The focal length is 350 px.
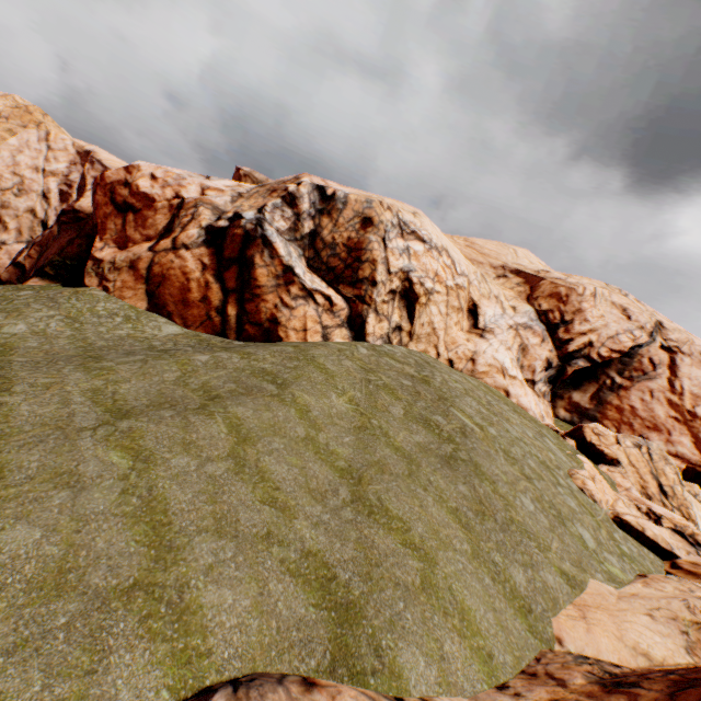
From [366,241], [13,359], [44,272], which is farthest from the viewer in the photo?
[44,272]

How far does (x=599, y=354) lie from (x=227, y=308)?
1415 inches

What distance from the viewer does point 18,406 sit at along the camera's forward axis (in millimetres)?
11531

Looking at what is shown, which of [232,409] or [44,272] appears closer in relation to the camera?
[232,409]

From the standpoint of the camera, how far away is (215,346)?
21406mm

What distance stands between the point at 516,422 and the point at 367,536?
52.8ft

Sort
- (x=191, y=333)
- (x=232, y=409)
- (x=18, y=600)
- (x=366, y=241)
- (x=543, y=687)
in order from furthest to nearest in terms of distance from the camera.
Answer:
(x=366, y=241) → (x=191, y=333) → (x=232, y=409) → (x=543, y=687) → (x=18, y=600)

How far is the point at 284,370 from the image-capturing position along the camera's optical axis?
18031 millimetres

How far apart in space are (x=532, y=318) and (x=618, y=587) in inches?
1098

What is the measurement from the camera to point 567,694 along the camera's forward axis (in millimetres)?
7242

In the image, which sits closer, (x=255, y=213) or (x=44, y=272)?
(x=255, y=213)

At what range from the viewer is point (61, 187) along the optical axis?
48.3m

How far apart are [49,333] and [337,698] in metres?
22.8

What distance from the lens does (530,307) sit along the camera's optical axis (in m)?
37.0

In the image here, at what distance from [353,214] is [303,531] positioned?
75.9 ft

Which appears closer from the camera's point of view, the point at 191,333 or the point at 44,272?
the point at 191,333

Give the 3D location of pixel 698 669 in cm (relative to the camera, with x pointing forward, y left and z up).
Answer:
(704, -698, -641)

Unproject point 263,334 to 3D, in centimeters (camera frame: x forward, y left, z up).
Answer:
(2431, 604, 110)

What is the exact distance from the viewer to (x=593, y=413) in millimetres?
36906

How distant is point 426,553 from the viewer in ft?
33.3

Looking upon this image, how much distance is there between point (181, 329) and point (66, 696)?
2239 cm

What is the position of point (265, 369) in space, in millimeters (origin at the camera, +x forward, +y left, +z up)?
(17859, 4325, -977)

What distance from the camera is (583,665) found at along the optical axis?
8.73 meters
